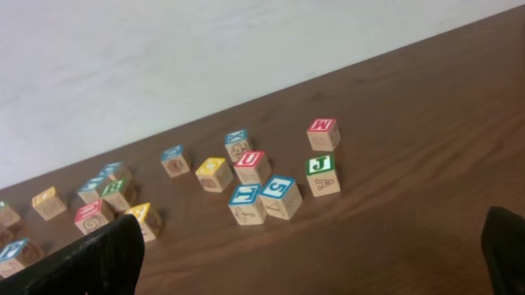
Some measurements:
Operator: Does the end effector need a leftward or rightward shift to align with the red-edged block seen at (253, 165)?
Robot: Left.
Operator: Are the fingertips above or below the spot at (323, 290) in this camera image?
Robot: Above.
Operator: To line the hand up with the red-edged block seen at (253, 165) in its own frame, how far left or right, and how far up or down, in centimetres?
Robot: Left 6.4 cm, down 13.7 cm.
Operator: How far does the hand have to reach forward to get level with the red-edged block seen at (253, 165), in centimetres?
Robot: Roughly 26.3 cm.
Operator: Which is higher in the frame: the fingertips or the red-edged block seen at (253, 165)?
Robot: The red-edged block seen at (253, 165).
